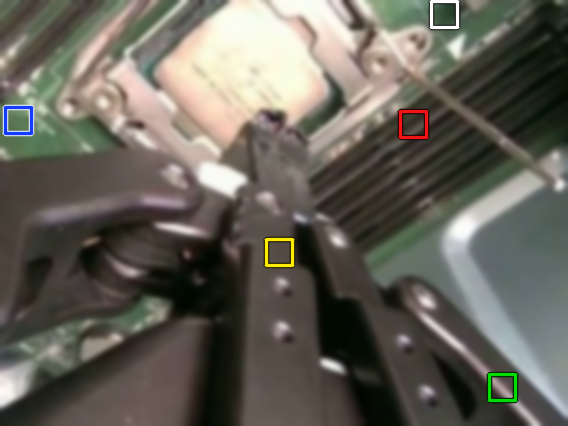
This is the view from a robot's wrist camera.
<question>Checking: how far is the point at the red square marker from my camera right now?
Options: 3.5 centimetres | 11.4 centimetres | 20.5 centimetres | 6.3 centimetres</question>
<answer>20.5 centimetres</answer>
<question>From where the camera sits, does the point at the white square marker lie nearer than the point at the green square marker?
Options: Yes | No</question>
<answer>No</answer>
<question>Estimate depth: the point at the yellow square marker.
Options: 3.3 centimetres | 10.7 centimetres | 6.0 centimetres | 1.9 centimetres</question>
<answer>10.7 centimetres</answer>
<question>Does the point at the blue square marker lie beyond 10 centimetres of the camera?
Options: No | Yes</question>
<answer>Yes</answer>
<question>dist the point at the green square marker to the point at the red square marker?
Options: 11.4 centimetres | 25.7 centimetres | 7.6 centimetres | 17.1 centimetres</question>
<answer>11.4 centimetres</answer>
